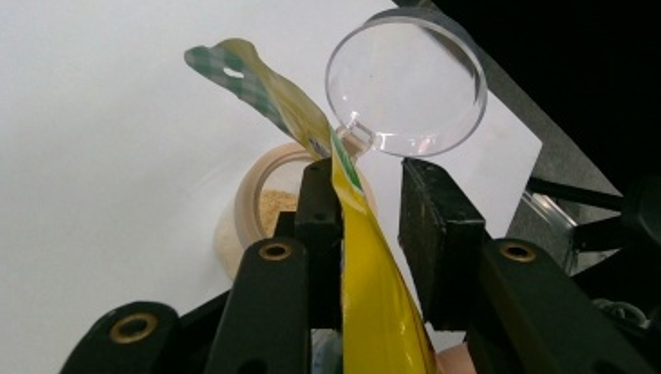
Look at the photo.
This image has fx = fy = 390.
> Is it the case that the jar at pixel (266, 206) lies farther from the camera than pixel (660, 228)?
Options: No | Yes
No
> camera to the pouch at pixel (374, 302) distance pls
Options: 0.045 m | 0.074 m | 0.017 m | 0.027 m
0.074 m
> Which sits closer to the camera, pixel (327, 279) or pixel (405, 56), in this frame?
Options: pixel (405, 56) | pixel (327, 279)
pixel (327, 279)
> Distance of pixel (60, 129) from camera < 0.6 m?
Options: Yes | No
Yes
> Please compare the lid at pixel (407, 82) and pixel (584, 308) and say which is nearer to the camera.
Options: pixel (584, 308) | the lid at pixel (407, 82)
pixel (584, 308)
